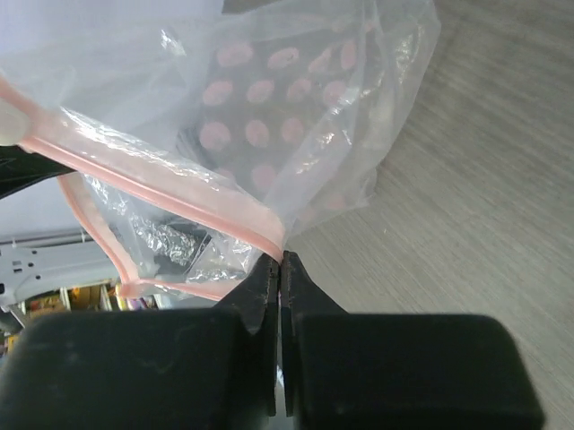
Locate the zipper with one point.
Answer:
(160, 193)

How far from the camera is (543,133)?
25.0 centimetres

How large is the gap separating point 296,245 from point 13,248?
0.370 meters

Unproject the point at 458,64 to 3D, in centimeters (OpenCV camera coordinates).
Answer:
(14.3, -12.6, 29.3)

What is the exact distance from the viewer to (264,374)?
0.061m

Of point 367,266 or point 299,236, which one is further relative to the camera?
point 299,236

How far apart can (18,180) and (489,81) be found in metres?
0.345

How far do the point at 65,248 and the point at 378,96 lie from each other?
0.449 metres

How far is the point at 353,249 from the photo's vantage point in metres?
0.412

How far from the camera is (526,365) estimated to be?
0.275m

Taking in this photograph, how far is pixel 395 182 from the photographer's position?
35.5cm

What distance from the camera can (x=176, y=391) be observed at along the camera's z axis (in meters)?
0.030

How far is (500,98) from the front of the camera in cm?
27.0

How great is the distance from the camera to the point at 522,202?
0.266 m

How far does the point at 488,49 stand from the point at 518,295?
0.195 meters

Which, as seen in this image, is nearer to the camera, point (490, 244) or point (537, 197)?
point (537, 197)

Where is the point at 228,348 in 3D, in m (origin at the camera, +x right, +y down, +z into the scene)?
(-0.006, 0.014, 0.038)

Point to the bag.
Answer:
(297, 98)
